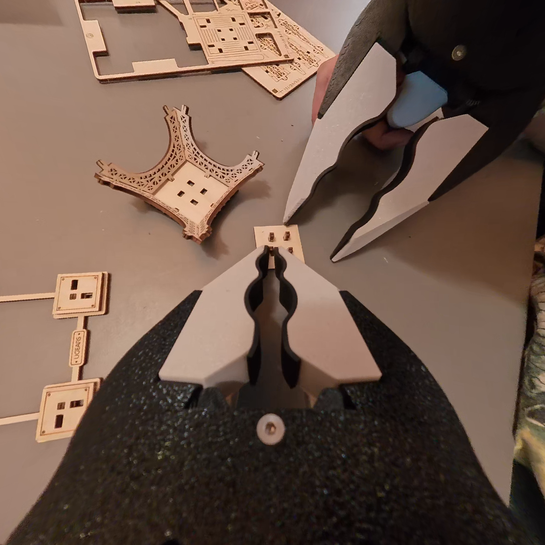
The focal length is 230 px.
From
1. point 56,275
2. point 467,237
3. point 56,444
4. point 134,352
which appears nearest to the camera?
point 134,352

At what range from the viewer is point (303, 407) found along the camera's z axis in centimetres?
13.5

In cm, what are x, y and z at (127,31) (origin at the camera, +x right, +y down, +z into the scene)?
(-12.2, -20.4, 19.3)

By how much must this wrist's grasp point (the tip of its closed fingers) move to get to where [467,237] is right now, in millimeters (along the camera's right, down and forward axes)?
(164, -15, 39)

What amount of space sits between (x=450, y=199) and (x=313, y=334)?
205 mm

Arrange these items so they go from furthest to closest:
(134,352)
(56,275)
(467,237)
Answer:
1. (467,237)
2. (56,275)
3. (134,352)

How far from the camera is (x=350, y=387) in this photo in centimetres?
6.2

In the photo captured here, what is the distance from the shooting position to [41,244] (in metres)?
0.137

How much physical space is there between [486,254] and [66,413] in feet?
0.987

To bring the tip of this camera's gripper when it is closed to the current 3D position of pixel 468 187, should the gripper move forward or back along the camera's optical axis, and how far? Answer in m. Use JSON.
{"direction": "forward", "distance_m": 0.055}

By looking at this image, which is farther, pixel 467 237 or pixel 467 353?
pixel 467 237

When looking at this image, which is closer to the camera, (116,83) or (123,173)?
(123,173)

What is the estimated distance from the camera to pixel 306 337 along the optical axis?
0.076 m

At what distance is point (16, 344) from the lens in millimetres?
121

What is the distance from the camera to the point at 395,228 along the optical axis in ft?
0.598

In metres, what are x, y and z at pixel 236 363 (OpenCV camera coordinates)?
(-0.011, 0.027, 0.068)

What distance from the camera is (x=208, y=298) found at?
93 millimetres

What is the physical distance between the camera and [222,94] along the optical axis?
19.2 cm

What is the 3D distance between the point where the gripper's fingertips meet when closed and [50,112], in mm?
185

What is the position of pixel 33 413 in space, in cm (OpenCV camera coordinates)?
(-11.9, 7.0, 11.4)

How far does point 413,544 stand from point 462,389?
6.37 inches

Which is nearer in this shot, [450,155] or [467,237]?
[450,155]

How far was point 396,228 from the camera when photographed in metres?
0.183

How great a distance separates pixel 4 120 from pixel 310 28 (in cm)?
27.5

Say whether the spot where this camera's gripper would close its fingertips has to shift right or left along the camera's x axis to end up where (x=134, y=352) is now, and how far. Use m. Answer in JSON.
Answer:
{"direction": "left", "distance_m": 0.042}

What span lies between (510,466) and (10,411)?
287 millimetres

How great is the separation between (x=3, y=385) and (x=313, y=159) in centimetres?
20.4
